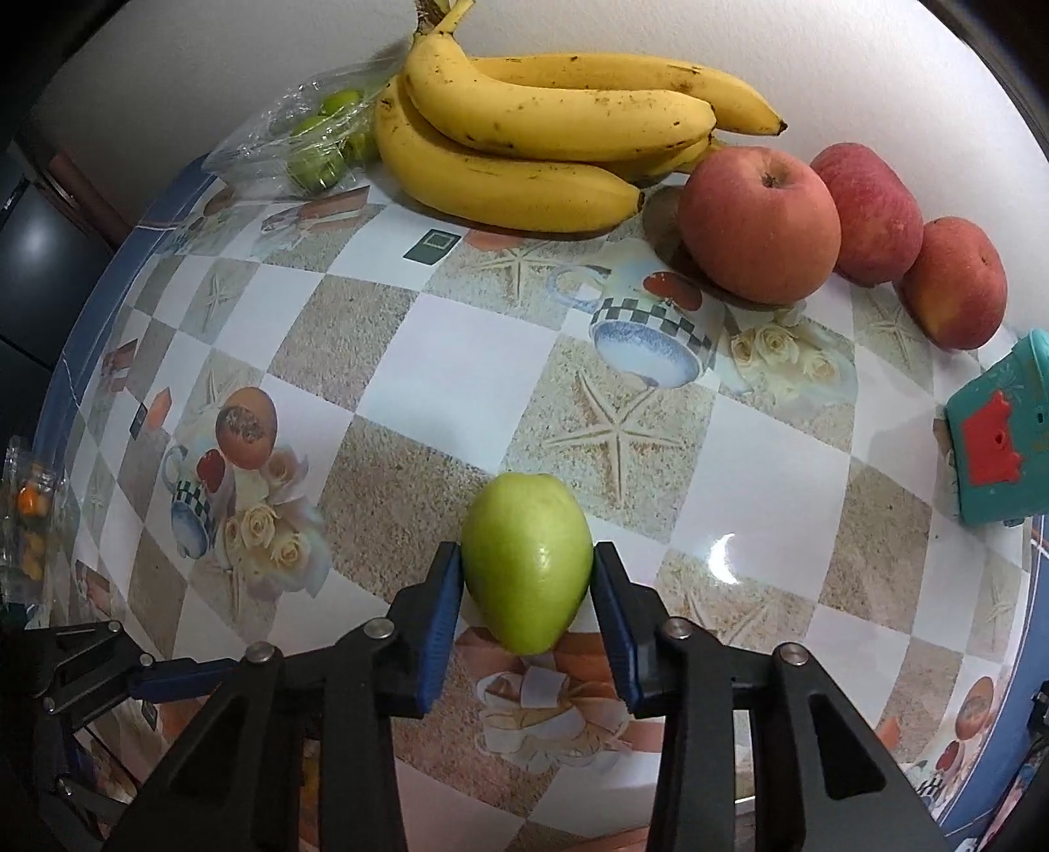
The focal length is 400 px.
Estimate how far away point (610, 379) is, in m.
0.149
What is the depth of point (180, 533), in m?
0.161
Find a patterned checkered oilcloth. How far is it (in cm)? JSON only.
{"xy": [657, 318], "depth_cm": 15.4}
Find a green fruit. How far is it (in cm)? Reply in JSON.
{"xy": [526, 533], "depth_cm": 10.3}
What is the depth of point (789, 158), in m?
0.103
